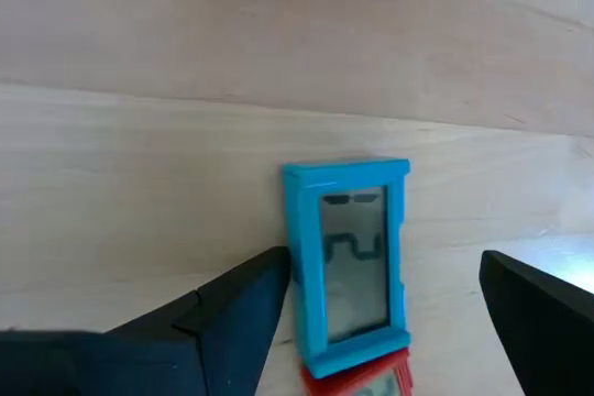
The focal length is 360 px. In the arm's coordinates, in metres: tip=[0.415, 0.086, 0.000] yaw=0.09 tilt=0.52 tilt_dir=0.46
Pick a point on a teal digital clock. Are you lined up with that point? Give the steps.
Teal digital clock: at (351, 259)
Spot straight below the gripper: (381, 263)
Error right in the image ~ -0.012 m
Error up in the image ~ 0.004 m
Image right, in the arm's axes = (cos(yaw), sin(yaw)) = (cos(0.09), sin(0.09)) = (0.996, 0.090)
Image up, in the arm's axes = (-sin(yaw), cos(yaw)) = (-0.090, 0.996)
Move = error right * image right + error up * image up = -0.012 * (0.996, 0.090) + 0.004 * (-0.090, 0.996) = (-0.012, 0.003) m
New position = tip + move = (0.415, 0.086) + (-0.012, 0.003) = (0.403, 0.089) m
Length of the move = sqrt((-0.012)**2 + 0.003**2) = 0.012 m
Lined up (within 0.02 m)? 0.012 < 0.02, so yes
